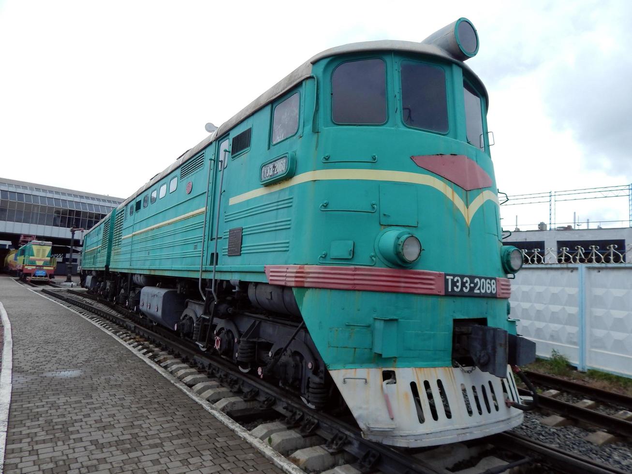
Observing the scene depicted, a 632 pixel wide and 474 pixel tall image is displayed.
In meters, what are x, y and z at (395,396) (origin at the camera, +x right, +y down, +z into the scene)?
(0.72, 1.45, 3.79)

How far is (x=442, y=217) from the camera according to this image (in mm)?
4379

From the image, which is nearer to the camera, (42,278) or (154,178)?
(154,178)

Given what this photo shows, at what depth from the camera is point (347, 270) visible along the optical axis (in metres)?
4.12

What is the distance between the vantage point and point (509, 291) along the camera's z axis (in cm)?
503

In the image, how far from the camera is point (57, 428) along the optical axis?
4621 millimetres

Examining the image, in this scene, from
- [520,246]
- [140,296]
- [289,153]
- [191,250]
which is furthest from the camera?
[520,246]

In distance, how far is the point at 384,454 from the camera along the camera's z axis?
12.7 feet

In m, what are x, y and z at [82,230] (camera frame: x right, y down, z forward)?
(-22.94, -0.60, 41.03)

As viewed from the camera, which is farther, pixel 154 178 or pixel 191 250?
pixel 154 178

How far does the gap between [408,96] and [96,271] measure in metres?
19.5

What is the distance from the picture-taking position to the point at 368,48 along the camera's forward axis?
4602 millimetres

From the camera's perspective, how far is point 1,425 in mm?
4586

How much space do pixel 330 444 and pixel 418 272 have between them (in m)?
2.00

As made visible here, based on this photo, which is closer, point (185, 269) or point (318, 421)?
point (318, 421)

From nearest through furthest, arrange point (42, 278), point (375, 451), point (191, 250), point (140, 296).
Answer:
point (375, 451)
point (191, 250)
point (140, 296)
point (42, 278)

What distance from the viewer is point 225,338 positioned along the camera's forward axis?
21.0 feet

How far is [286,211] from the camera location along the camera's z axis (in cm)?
477

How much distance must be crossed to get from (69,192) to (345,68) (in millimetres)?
69992

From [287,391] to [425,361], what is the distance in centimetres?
234

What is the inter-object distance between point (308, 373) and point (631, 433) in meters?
4.14

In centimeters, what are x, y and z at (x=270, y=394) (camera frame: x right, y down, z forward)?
(-61, 208, 552)

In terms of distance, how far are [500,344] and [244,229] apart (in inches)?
136
